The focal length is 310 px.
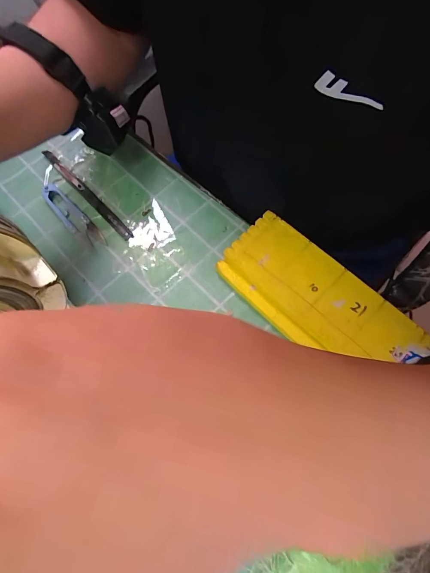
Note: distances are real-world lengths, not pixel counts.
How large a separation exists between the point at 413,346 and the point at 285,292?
0.373 feet

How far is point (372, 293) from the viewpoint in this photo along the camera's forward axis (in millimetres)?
278

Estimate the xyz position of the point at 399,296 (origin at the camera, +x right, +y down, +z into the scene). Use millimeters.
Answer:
(208, 11, 350)

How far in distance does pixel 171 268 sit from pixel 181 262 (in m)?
0.011

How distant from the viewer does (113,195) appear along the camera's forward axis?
359 mm

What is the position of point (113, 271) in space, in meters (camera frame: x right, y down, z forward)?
(-0.105, -0.015, 0.323)

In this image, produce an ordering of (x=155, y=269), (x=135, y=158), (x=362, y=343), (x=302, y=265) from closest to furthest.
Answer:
1. (x=362, y=343)
2. (x=302, y=265)
3. (x=155, y=269)
4. (x=135, y=158)

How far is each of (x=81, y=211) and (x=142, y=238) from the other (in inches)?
3.11

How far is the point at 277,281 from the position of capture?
287 millimetres

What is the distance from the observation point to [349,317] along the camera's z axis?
271 millimetres

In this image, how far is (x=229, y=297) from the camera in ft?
1.010

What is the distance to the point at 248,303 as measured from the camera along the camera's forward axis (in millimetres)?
303

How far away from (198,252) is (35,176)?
8.96 inches

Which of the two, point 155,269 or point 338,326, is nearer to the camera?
point 338,326

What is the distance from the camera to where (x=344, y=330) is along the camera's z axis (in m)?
0.268

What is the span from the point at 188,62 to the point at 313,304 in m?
0.257

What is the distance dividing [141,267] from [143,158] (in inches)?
5.60

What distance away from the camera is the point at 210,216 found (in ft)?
1.123

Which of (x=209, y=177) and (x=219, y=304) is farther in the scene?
(x=209, y=177)

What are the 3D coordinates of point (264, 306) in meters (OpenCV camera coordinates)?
(0.047, 0.019, 0.293)

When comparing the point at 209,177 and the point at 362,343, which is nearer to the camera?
the point at 362,343

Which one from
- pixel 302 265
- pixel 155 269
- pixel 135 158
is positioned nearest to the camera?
pixel 302 265

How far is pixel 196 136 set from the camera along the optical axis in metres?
0.324
